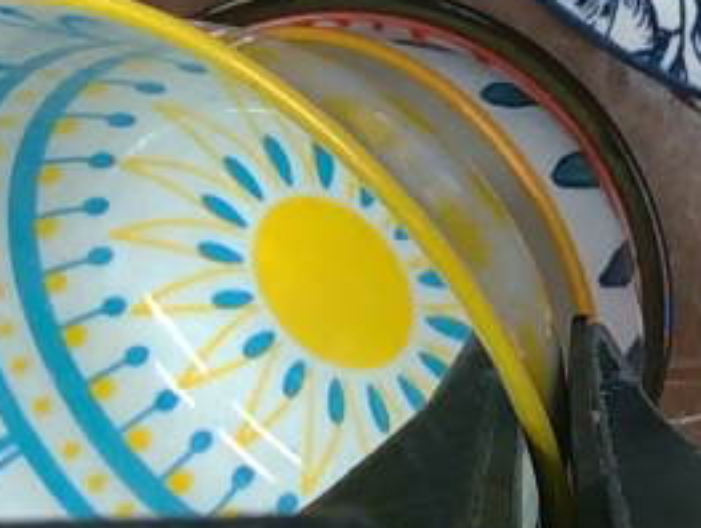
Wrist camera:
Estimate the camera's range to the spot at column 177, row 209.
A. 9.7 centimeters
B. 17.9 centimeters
B
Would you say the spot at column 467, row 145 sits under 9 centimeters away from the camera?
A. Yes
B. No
B
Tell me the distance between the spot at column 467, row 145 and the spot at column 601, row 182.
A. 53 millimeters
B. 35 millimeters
B
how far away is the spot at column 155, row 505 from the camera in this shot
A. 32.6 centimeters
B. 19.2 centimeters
B
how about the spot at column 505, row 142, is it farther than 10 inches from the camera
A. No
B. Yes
A
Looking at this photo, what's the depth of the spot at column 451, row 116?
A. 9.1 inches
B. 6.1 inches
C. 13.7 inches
B
